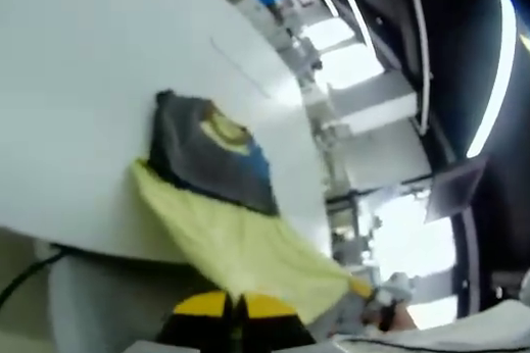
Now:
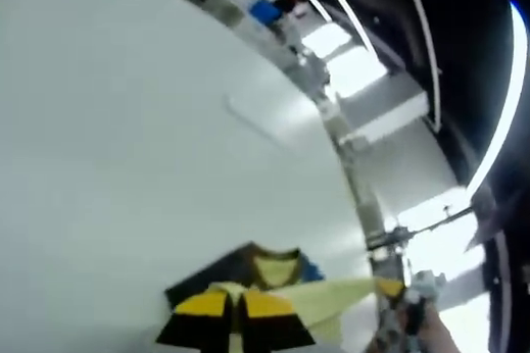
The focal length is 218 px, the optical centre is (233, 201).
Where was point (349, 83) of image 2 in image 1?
[343, 76]
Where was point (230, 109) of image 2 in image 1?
[212, 44]
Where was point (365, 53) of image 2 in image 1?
[364, 49]
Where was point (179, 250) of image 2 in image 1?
[165, 83]
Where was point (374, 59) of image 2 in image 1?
[372, 56]
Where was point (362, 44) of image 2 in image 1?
[362, 41]
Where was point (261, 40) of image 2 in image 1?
[259, 19]
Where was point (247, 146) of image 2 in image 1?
[219, 64]
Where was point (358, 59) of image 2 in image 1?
[356, 54]
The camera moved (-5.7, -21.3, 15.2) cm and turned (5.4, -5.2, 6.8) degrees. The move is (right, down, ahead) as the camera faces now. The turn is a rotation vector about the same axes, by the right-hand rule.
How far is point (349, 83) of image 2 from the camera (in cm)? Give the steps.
Match in image 1: (343, 76)
Lens distortion: too large to triangulate
Depth by eye: about 428.9 cm
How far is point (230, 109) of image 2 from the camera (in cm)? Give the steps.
Match in image 1: (212, 44)
Lens distortion: too large to triangulate
Depth by eye: about 39.5 cm
